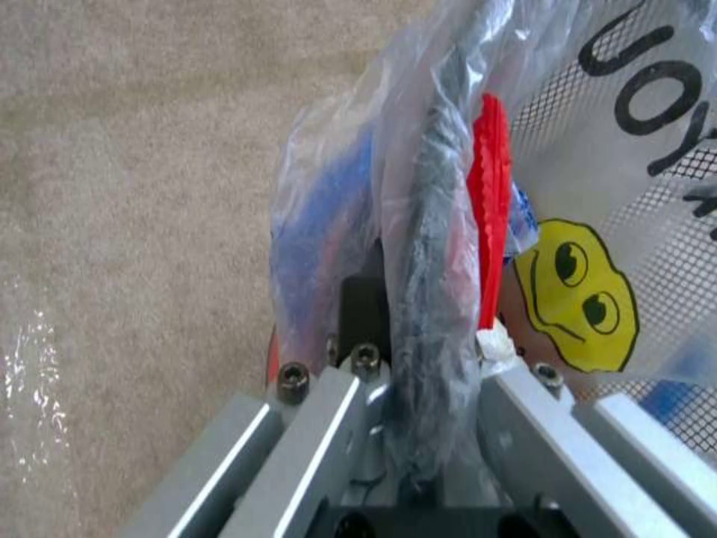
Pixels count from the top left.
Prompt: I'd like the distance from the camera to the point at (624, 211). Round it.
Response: Its depth is about 19 centimeters.

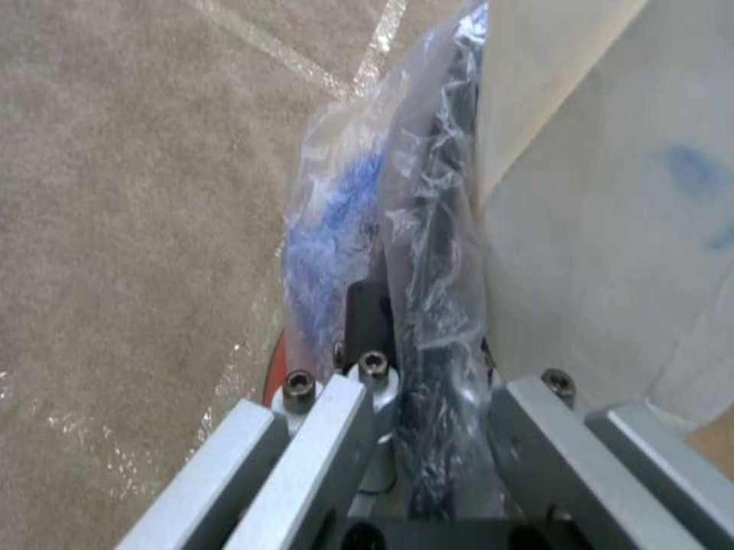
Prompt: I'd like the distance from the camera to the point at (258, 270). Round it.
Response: Its depth is about 51 centimeters.

